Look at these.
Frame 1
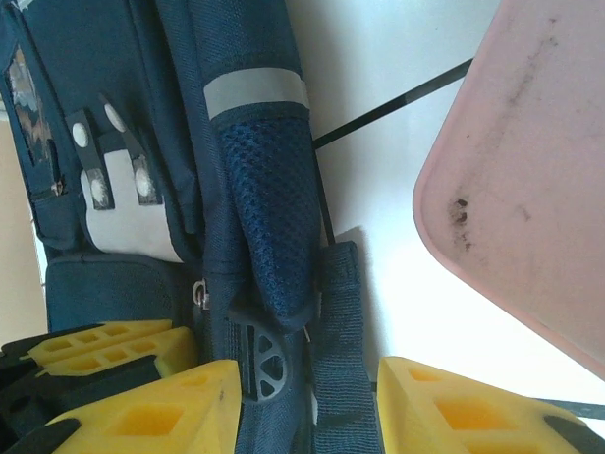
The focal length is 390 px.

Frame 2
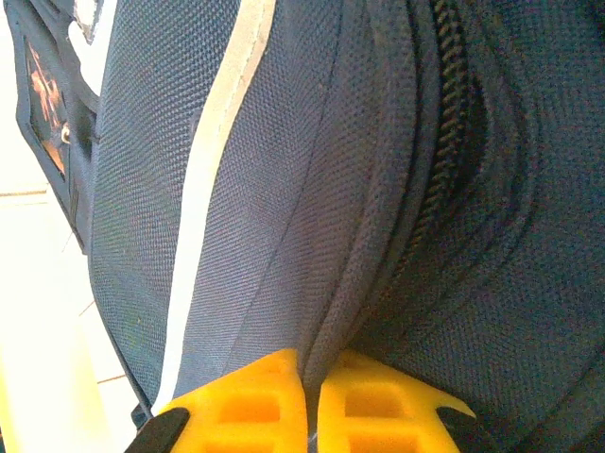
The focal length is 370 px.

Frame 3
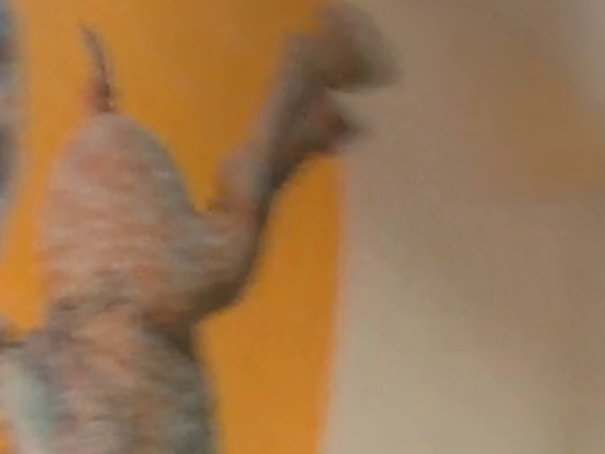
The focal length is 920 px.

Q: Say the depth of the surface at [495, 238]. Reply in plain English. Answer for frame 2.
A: Close to 6.2 centimeters.
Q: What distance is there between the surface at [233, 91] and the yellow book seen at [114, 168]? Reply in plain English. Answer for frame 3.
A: roughly 2.8 centimeters
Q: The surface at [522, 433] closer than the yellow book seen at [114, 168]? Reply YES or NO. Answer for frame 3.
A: YES.
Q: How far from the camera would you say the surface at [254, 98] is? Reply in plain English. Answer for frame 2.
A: Approximately 8.0 centimeters.
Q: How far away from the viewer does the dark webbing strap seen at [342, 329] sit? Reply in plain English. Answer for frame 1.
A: 14.7 centimeters from the camera.
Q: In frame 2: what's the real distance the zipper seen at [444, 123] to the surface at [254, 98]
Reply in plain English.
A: Best guess: 4.1 centimeters.
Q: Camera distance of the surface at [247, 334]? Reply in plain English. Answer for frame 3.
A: Looks like 15.3 centimeters.
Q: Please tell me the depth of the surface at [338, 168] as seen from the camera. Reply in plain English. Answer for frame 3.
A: It's roughly 14.1 centimeters from the lens.
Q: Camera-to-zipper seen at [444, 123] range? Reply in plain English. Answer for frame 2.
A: The depth is 5.8 centimeters.
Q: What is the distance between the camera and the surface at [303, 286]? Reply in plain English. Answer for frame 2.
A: I'd say 7.9 centimeters.
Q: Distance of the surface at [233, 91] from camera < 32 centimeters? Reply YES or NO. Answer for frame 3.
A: YES.
